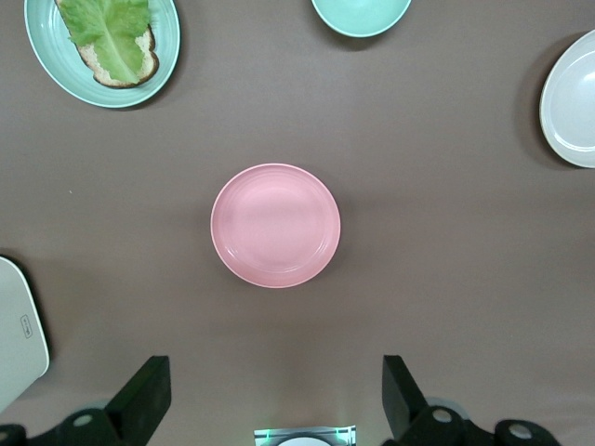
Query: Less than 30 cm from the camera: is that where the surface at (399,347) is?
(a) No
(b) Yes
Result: (a) No
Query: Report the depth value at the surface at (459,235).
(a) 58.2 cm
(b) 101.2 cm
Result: (a) 58.2 cm
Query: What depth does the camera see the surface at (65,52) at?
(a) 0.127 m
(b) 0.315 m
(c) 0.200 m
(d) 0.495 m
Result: (d) 0.495 m
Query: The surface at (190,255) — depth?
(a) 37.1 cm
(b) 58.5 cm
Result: (b) 58.5 cm
